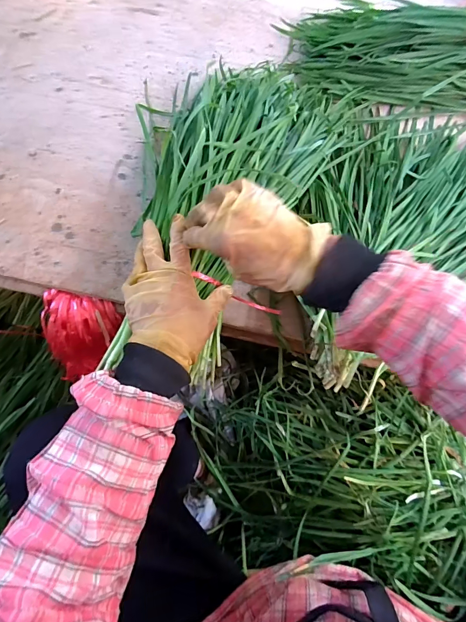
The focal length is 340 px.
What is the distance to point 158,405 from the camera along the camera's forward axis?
0.915 feet

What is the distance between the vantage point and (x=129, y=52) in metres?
0.557

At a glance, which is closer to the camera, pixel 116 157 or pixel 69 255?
pixel 69 255

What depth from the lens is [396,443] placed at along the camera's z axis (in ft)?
1.606

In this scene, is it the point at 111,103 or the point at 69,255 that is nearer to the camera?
the point at 69,255

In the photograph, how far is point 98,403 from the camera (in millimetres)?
266

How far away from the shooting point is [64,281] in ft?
1.426

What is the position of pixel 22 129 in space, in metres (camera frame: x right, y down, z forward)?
(-0.329, -0.284, 0.502)

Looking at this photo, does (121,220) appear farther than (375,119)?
No

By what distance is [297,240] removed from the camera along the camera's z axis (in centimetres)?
27.8

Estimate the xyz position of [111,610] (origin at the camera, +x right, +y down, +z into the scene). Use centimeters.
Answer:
(-9.1, 22.3, 26.9)

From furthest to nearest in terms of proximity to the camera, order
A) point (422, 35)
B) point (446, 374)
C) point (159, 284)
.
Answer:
point (422, 35), point (159, 284), point (446, 374)

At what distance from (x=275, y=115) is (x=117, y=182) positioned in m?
0.243

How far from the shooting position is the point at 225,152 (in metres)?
0.390

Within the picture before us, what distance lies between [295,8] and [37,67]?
0.484 m

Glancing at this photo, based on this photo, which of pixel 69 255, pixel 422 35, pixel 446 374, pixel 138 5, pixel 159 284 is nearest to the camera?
pixel 446 374

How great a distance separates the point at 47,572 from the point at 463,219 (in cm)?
56.3

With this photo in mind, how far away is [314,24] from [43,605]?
2.697 feet

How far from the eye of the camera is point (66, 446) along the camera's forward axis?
0.267 meters

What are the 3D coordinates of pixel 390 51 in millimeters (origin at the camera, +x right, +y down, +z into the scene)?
(253, -416, 514)

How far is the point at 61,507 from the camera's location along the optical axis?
247 millimetres

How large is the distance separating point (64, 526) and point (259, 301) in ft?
0.977

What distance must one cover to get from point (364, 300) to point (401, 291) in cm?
2.6
